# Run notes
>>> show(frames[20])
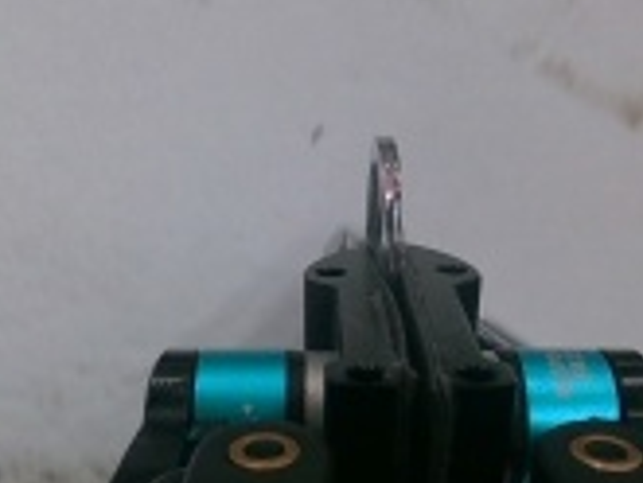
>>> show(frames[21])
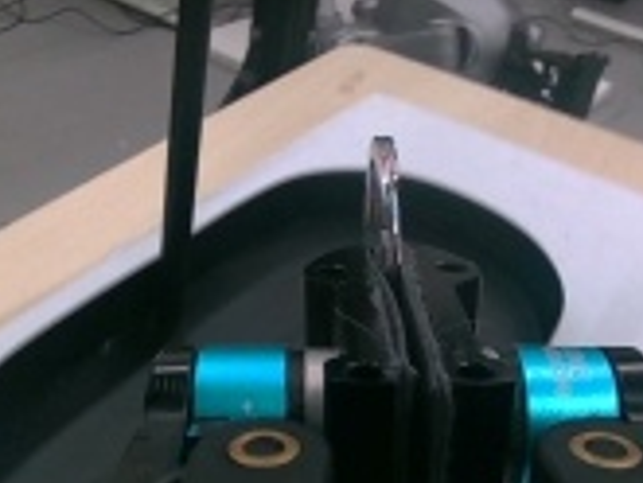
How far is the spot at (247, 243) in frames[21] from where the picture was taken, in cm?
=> Approximately 40.6 cm.
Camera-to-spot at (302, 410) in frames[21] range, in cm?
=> The depth is 8.6 cm.
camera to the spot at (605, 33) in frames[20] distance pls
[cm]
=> Roughly 19.3 cm.
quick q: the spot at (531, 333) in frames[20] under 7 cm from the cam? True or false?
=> False.
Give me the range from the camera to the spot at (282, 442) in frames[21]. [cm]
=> 7.4 cm.
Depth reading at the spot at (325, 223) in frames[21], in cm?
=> Maybe 43.8 cm.
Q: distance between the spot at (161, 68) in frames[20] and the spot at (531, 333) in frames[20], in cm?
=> The distance is about 8.3 cm.
